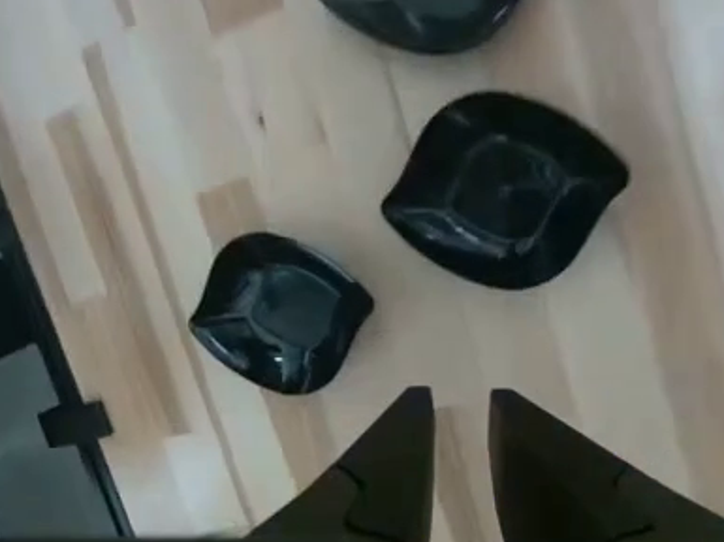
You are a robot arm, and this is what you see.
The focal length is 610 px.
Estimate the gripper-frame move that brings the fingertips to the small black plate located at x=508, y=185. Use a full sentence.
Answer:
The arm brings its fingertips to the small black plate located at x=508, y=185 by translating the gripper 3.6 cm to the right, 1.1 cm up and 17.6 cm forward.
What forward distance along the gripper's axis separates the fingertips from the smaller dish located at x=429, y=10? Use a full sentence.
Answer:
Moving straight along its axis, the tool tip reaches the level of the smaller dish located at x=429, y=10 after 20.6 cm.
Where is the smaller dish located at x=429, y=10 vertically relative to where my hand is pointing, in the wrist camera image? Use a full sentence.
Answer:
For the arm to point straight at the smaller dish located at x=429, y=10, its up/down shift in the gripper's own frame is 8.4 cm up.
